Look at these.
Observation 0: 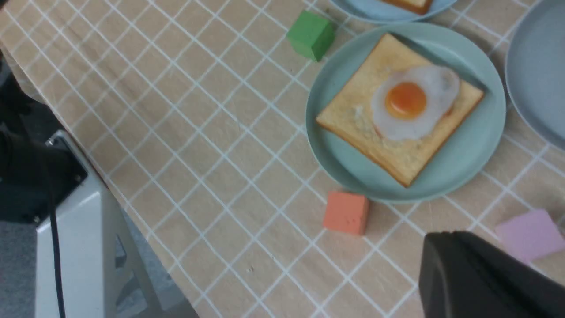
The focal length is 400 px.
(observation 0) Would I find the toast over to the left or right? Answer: right
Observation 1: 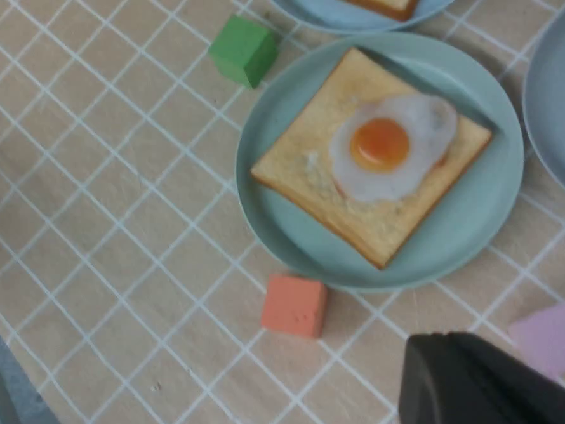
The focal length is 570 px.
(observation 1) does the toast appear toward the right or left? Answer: right
